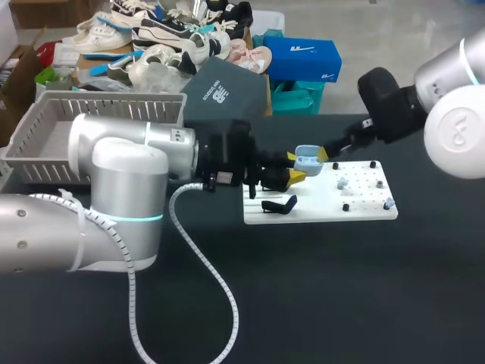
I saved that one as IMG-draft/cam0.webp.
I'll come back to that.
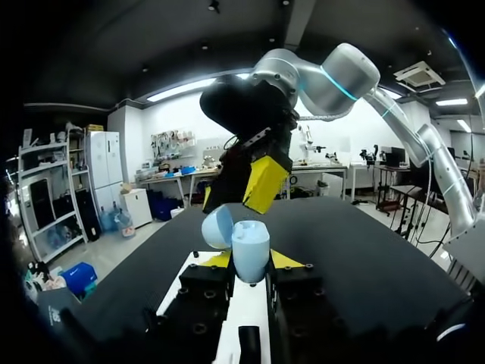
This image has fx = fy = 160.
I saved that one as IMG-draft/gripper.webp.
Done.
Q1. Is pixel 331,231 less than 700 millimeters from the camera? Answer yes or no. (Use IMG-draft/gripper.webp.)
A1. yes

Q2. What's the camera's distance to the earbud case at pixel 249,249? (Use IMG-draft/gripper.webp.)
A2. approximately 90 millimeters

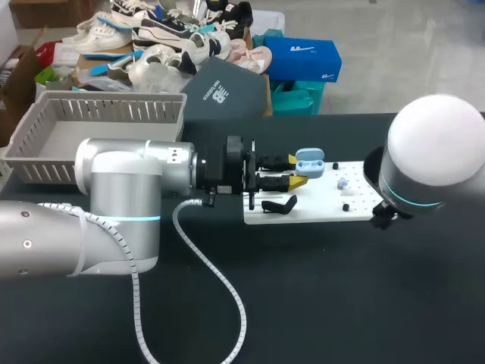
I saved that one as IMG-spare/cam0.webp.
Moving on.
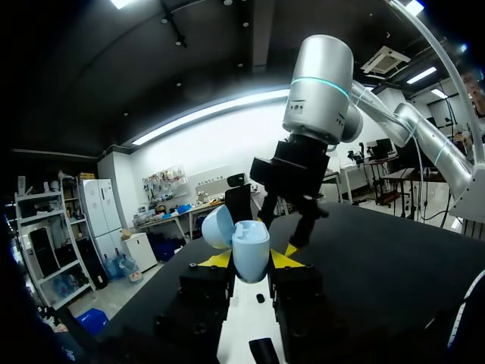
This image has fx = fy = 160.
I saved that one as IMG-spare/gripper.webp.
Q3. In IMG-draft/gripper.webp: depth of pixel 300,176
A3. approximately 3017 millimeters

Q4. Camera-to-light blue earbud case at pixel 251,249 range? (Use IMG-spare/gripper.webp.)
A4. approximately 94 millimeters

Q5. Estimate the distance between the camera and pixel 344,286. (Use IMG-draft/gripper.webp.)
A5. approximately 191 millimeters

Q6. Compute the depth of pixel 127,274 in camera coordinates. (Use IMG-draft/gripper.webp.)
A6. approximately 226 millimeters

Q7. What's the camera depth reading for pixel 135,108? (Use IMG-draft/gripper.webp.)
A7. approximately 2651 millimeters

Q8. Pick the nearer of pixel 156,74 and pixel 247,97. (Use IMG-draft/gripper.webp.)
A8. pixel 247,97

